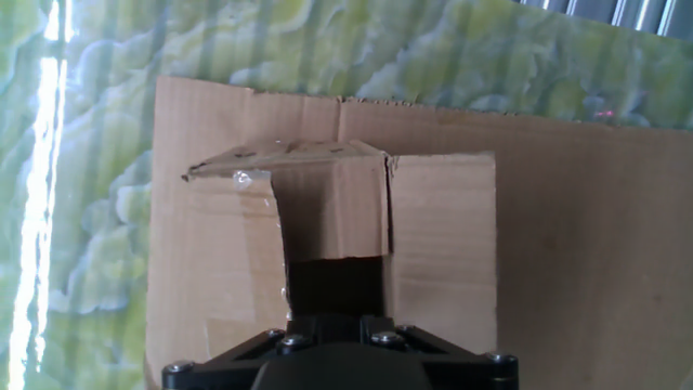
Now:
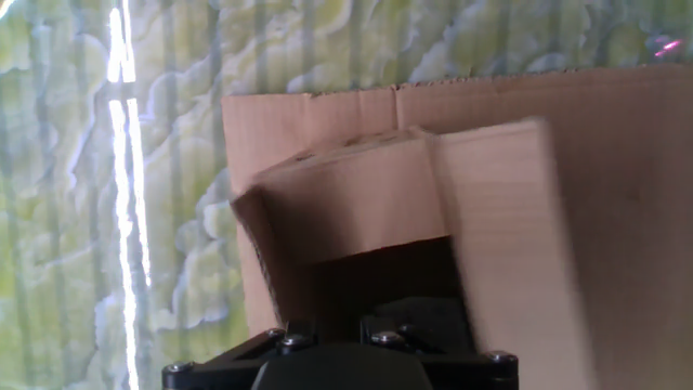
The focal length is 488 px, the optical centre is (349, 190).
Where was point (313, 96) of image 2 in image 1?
[255, 93]
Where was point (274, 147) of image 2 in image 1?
[206, 138]
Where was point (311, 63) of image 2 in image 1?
[259, 58]
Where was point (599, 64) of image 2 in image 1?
[538, 113]
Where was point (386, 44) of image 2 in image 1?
[338, 55]
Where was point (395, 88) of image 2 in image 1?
[341, 100]
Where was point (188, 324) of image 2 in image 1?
[82, 309]
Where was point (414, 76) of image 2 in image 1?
[361, 91]
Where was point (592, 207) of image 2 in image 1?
[511, 249]
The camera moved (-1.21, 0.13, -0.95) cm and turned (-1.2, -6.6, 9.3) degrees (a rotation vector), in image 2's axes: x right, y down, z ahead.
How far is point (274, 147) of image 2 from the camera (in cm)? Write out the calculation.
Match in image 1: (206, 138)
Lens distortion: small
Corrected for the turn = (206, 138) rotated by (1.2, 6.6, -9.3) degrees = (258, 148)
Parallax in x = 258 − 274 = -16 px
Pixels from centre = 258 − 349 = -91 px
Depth = (focal length × move right − pixels from centre × move ahead) ÷ parallax = (488 × (-1.21) − (-91) × (-0.95)) ÷ (-16) = (-590.48 − 86.45) ÷ (-16) = -676.93 ÷ (-16) = 42.3 cm
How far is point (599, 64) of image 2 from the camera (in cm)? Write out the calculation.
Match in image 1: (538, 113)
Lens distortion: small
Corrected for the turn = (538, 113) rotated by (1.2, 6.6, -9.3) degrees = (590, 62)
Parallax in x = 590 − 599 = -9 px, too small to triangulate
Depth by eye ≈ 40.4 cm
